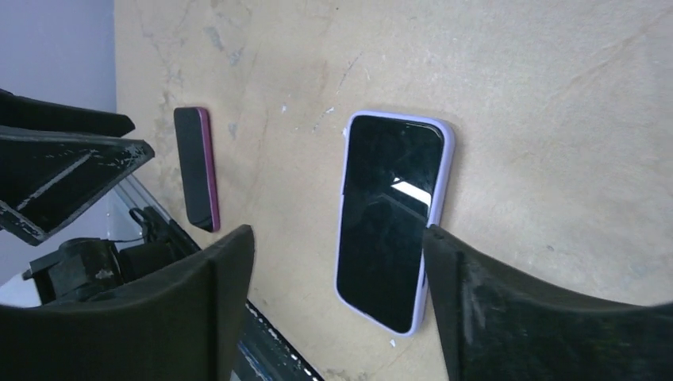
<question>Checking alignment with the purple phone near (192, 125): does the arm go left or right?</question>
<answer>left</answer>
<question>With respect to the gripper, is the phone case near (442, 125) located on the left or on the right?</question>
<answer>right</answer>
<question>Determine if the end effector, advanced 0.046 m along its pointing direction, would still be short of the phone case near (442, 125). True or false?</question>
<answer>true</answer>
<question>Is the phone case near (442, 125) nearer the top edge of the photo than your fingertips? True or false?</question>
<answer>true</answer>
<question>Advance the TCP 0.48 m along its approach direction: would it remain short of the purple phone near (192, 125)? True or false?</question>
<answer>false</answer>
